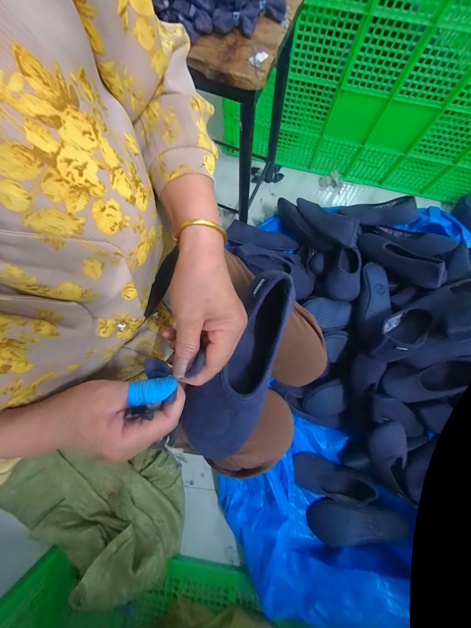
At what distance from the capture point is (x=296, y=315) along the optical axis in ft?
1.277

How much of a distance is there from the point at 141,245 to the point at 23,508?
100.0 cm

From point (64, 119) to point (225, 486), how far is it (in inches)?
33.53

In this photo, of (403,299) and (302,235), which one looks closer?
(403,299)

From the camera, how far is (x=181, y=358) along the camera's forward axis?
21.9cm

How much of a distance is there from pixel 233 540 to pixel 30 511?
24.05 inches

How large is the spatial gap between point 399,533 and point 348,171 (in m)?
1.202

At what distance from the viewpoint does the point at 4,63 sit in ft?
0.348

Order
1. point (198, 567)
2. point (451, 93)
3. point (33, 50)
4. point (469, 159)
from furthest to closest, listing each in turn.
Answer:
1. point (469, 159)
2. point (198, 567)
3. point (451, 93)
4. point (33, 50)

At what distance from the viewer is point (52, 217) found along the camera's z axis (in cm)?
14.0

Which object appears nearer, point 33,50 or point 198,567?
point 33,50

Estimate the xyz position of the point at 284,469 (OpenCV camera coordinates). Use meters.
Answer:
(0.141, 0.451, 0.681)

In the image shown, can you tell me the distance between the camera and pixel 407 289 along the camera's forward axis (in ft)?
2.331

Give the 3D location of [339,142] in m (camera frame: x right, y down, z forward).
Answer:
(0.358, -0.592, 0.811)

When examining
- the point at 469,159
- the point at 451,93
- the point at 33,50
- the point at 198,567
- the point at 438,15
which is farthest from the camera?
the point at 469,159

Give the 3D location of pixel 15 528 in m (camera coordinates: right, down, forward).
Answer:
(-0.663, 0.645, 0.707)

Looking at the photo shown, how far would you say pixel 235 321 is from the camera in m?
0.206

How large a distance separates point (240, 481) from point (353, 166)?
3.857 feet

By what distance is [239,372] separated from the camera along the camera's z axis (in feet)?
1.056

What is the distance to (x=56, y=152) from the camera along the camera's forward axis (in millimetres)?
129

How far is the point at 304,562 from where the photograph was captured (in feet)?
2.167

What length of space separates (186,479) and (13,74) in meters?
0.895

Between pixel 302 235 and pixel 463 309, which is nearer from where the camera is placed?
pixel 463 309
